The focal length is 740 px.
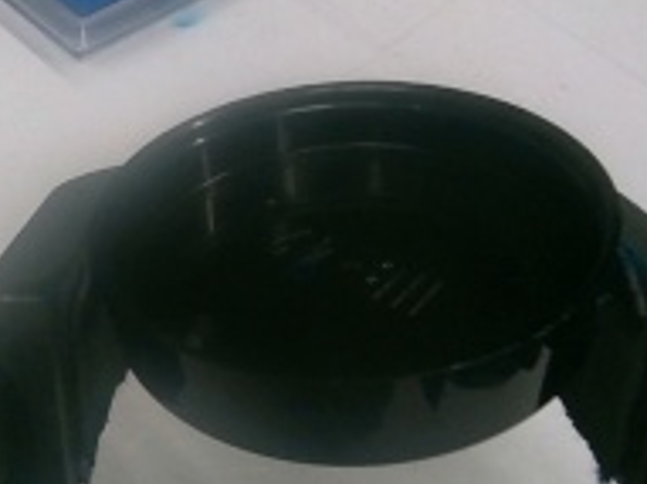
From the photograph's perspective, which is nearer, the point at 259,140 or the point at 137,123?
the point at 259,140

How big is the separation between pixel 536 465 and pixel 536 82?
134mm

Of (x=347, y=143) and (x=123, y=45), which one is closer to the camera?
(x=347, y=143)

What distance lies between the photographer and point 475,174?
0.108 m

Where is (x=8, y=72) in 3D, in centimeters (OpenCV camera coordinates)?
(-8.2, -4.4, 18.5)

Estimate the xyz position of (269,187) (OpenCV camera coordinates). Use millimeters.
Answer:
(-8, -8, 113)

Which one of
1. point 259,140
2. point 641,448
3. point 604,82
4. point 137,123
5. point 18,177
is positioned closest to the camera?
point 641,448

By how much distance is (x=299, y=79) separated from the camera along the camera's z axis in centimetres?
21.6

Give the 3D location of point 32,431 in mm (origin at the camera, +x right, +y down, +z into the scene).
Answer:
(-28, 18, 71)

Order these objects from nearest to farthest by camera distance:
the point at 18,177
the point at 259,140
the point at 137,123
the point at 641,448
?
the point at 641,448, the point at 259,140, the point at 18,177, the point at 137,123

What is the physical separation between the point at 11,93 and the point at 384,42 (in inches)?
4.66

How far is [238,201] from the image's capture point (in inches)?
4.35

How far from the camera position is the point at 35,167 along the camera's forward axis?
0.171m

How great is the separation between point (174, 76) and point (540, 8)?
0.151 m

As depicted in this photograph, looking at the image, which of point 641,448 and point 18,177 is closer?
point 641,448

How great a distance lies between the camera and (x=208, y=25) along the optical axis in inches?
8.60

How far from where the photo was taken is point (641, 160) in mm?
242

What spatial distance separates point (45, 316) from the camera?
68 millimetres

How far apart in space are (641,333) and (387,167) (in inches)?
1.90

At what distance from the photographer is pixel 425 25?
0.824ft

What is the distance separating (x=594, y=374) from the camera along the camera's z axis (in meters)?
0.086

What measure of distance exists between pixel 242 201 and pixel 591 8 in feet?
0.755
